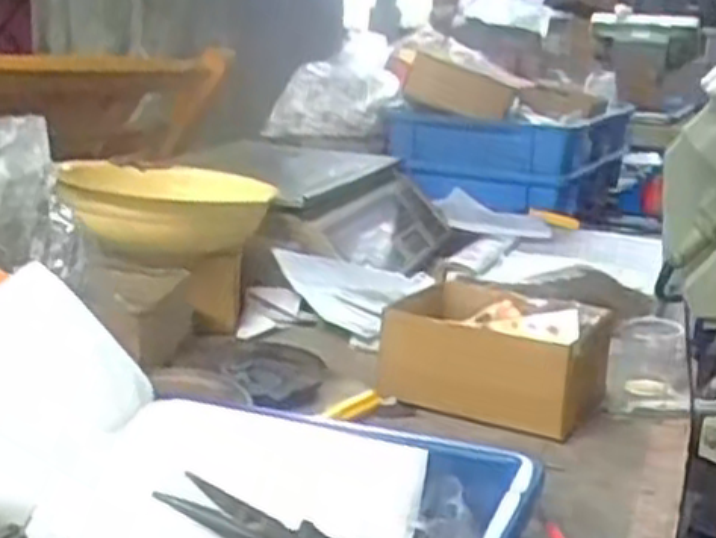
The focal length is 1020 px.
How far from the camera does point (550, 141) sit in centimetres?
134.0

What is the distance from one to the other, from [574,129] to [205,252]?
683 mm

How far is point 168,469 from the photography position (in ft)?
1.65

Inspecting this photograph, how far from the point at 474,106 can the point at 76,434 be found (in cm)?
108.2

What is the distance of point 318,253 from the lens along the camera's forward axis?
97.9cm

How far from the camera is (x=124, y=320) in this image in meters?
0.73

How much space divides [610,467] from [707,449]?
63 mm

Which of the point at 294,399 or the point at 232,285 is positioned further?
the point at 232,285

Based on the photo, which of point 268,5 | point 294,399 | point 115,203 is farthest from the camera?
point 268,5

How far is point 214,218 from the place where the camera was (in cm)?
84.7

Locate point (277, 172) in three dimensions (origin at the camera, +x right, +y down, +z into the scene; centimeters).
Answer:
(-10.1, -12.2, 129.2)

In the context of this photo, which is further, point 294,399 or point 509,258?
point 509,258

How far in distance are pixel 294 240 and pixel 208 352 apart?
222 mm

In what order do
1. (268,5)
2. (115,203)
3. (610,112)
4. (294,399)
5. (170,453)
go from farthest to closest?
1. (610,112)
2. (268,5)
3. (115,203)
4. (294,399)
5. (170,453)

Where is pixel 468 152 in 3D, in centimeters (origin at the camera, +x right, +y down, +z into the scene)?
(15.2, -16.1, 140.2)

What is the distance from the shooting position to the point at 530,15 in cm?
204.9

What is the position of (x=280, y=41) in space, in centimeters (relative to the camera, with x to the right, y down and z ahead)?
(-10.6, -31.2, 141.2)

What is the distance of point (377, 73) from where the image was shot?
1.47 meters

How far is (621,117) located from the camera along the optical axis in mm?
1679

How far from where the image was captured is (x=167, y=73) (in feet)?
3.68

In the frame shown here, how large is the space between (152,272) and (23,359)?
12.74 inches

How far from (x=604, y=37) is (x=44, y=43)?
4.890 feet

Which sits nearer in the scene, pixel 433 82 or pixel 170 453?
pixel 170 453
